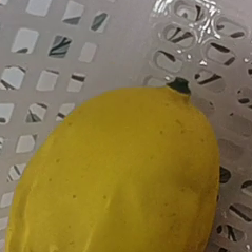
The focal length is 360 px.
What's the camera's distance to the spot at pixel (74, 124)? approx. 0.096m
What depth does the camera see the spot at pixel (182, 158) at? approx. 0.094m
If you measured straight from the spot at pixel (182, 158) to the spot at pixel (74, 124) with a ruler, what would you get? approx. 0.030m
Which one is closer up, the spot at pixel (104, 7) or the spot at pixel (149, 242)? the spot at pixel (149, 242)
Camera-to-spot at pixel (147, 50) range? approx. 0.126m
